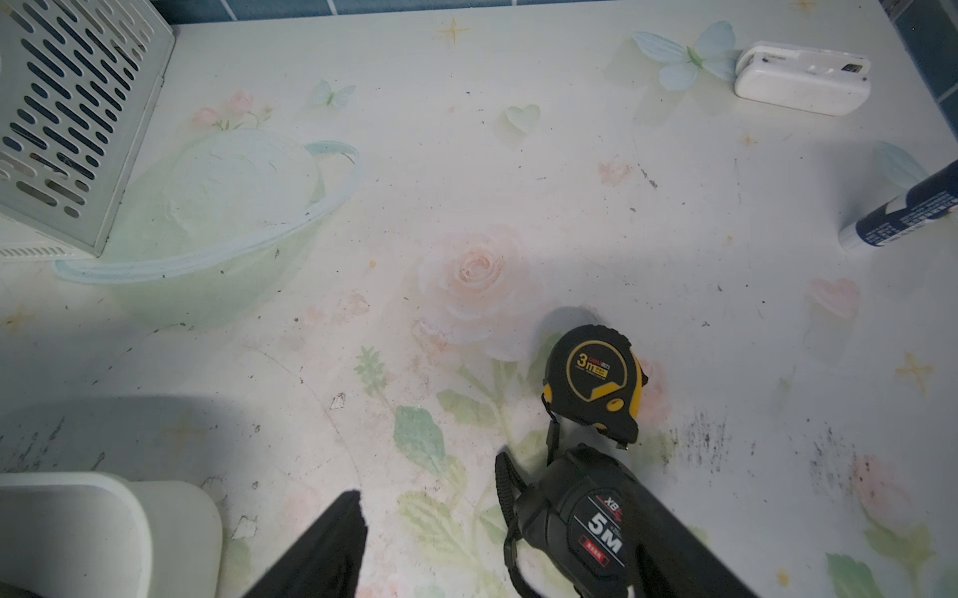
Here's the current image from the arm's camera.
### Distance of the tape measure at pixel 594,380 from the lens? Round it. Reply in plain English.
In camera coordinates, the tape measure at pixel 594,380 has a depth of 22 cm.

### The tape measure at pixel 594,380 less wide than 8.9 cm?
Yes

